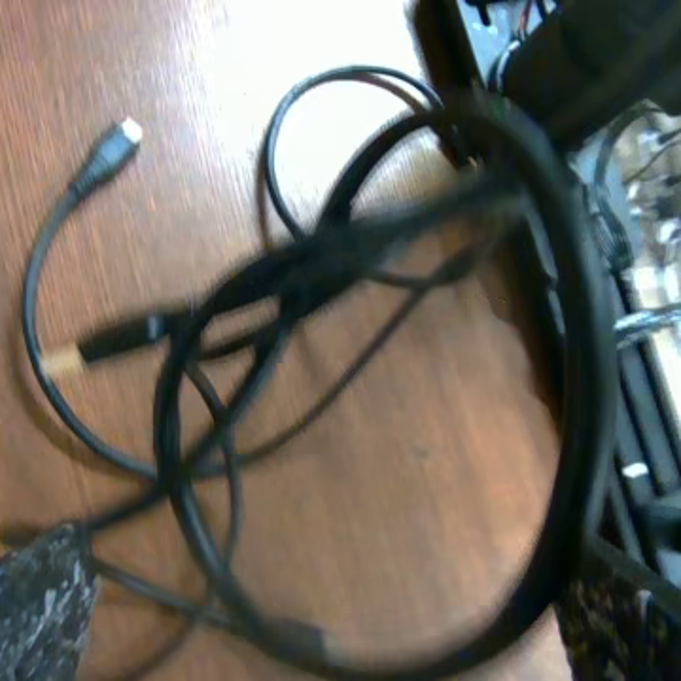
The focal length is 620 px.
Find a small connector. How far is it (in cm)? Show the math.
Position in the image: (112, 152)
Opposite edges: (73, 191), (138, 126)
Apparent span = sqrt((138 - 73)^2 + (191 - 126)^2) = 92 px
True span: about 4.7 cm
Distance = focal length * true span / apparent span = 620 * 4.7 / 92 = 31.7 cm
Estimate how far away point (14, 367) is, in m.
0.275
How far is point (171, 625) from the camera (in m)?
0.277
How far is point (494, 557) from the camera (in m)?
0.328
